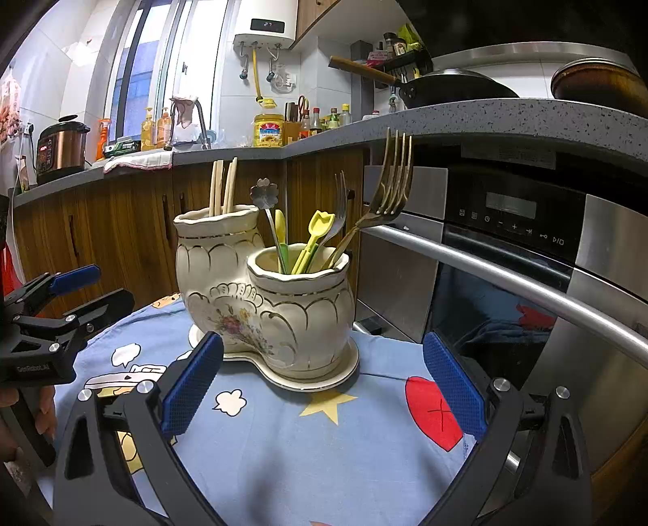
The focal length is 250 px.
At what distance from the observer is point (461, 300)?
334mm

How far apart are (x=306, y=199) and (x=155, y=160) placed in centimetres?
51.4

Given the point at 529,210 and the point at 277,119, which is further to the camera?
the point at 277,119

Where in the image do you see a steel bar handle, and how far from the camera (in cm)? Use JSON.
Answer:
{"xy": [506, 275], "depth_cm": 19.7}

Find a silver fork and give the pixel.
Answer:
[340, 211]

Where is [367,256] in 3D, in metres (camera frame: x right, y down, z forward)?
(0.092, -0.018, 0.496)

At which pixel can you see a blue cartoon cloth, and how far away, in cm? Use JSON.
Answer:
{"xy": [284, 437], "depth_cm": 15.8}

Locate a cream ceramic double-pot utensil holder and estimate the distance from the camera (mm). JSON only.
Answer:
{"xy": [259, 291], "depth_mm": 178}

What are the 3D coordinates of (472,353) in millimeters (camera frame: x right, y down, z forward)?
(236, 138, 322)

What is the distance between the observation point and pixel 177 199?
71.3 cm

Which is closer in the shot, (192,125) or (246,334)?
(246,334)

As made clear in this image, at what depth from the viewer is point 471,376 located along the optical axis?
0.230 feet

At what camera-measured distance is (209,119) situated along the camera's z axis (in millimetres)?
1189

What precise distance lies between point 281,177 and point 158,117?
98.9 centimetres

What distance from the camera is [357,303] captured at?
1.814 feet

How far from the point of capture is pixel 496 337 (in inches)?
11.57

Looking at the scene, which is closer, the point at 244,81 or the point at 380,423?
the point at 380,423

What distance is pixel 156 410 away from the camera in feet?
0.186

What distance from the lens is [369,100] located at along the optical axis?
1111 millimetres

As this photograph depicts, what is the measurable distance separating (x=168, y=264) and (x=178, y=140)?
29.46 inches

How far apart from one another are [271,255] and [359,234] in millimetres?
319

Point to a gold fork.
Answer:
(389, 182)

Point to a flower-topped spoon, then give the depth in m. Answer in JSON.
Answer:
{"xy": [265, 194], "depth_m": 0.216}
